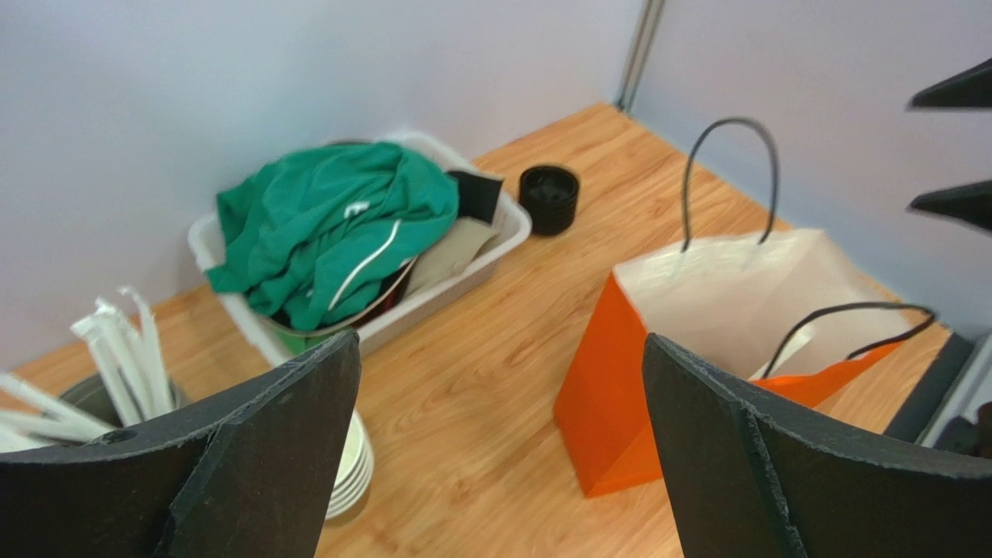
Query: Should the TCP slide left or right to align with the bag at (728, 293)?
Result: right
Query: How much further along its pointing direction must the tool tip go to reach the level of the bag at (728, 293)? (Unit: centimeters) Spell it out.
Result: twenty-three centimetres
